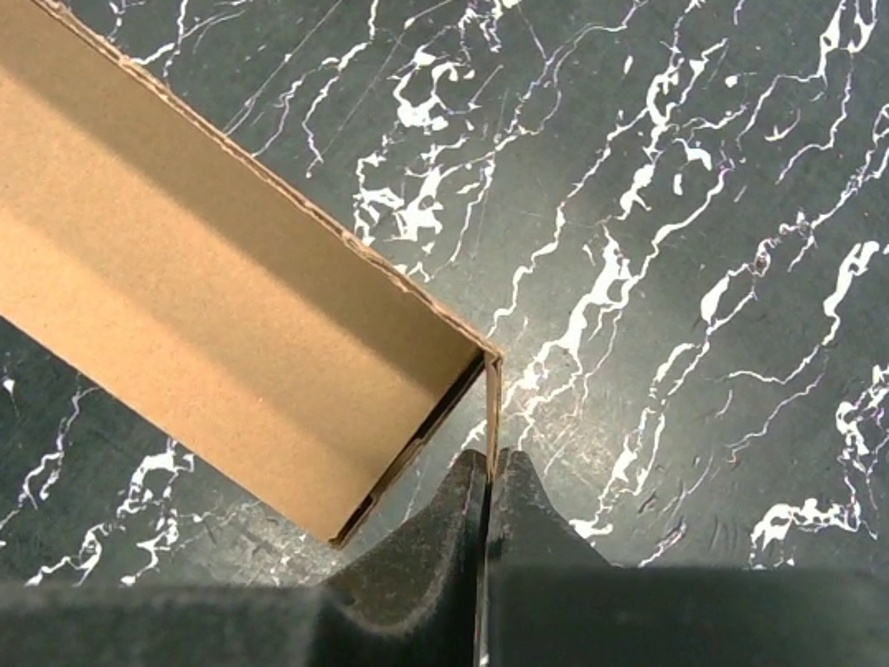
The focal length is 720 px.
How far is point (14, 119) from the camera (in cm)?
15.6
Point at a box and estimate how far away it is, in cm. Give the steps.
Position in the image: (25, 159)
Endpoints: (61, 356), (218, 134)
Apparent span = sqrt((218 - 61)^2 + (356 - 134)^2) = 272 px
Real span: about 6.3 cm
Depth = focal length * real span / apparent span = 720 * 6.3 / 272 = 16.7 cm
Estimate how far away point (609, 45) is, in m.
0.379
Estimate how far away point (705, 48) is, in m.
0.389
